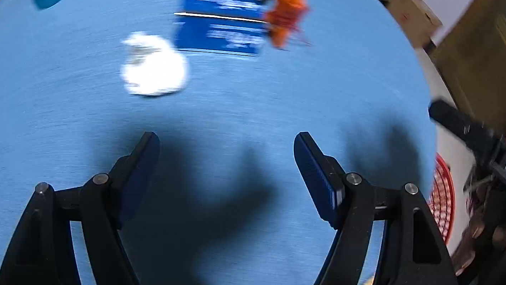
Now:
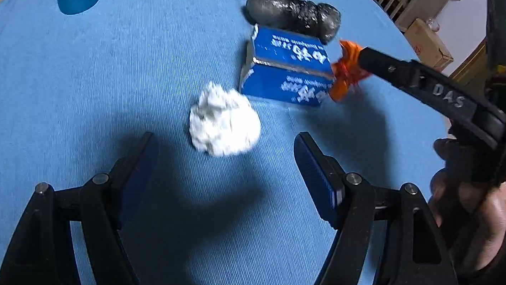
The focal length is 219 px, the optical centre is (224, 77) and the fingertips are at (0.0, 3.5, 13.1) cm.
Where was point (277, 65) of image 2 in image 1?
[203, 15]
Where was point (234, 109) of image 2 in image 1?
[155, 52]
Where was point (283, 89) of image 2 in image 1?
[212, 37]
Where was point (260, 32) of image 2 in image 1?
out of view
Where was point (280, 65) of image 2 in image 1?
[205, 14]
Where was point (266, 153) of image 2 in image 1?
[198, 94]
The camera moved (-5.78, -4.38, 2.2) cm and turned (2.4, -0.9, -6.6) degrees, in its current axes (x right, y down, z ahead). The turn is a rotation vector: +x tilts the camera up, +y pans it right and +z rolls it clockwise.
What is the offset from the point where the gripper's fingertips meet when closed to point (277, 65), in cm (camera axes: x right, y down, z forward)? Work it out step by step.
In image 1: (203, 15)
Lens distortion: small
Without the rotation = (203, 15) rotated by (-2.4, 0.9, 6.6) degrees = (213, 23)
Disparity in x = 213 − 277 = -64 px
Pixels from centre = 213 − 224 = -11 px
Depth = (focal length × move right − pixels from centre × move ahead) ÷ disparity = (219 × (-5.78) − (-11) × 2.2) ÷ (-64) = (-1265.82 − (-24.2)) ÷ (-64) = -1241.62 ÷ (-64) = 19.4 cm
Right of the camera = (x − centre x) × depth ÷ focal length = (277 − 224) × 19.4 ÷ 219 = 4.7 cm
Down from the camera = (y − centre y) × depth ÷ focal length = (65 − 77) × 19.4 ÷ 219 = -1.1 cm
From the fingertips = (right, down, depth) − fingertips = (4.7, -1.1, 19.4) − (0.0, 3.5, 13.1) = (4.7, -4.6, 6.3) cm
Would the fingertips close on that exact spot? no
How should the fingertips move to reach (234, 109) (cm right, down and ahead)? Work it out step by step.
In image 1: (155, 52)
Lens distortion: small
Without the rotation = (155, 52) rotated by (-2.4, 0.9, 6.6) degrees = (162, 54)
Disparity in x = 162 − 234 = -72 px
Pixels from centre = 162 − 224 = -62 px
Depth = (focal length × move right − pixels from centre × move ahead) ÷ disparity = (219 × (-5.78) − (-62) × 2.2) ÷ (-72) = (-1265.82 − (-136.4)) ÷ (-72) = -1129.42 ÷ (-72) = 15.7 cm
Right of the camera = (x − centre x) × depth ÷ focal length = (234 − 224) × 15.7 ÷ 219 = 0.7 cm
Down from the camera = (y − centre y) × depth ÷ focal length = (109 − 77) × 15.7 ÷ 219 = 2.3 cm
From the fingertips = (right, down, depth) − fingertips = (0.7, 2.3, 15.7) − (0.0, 3.5, 13.1) = (0.7, -1.2, 2.6) cm
Would the fingertips close on that exact spot? no
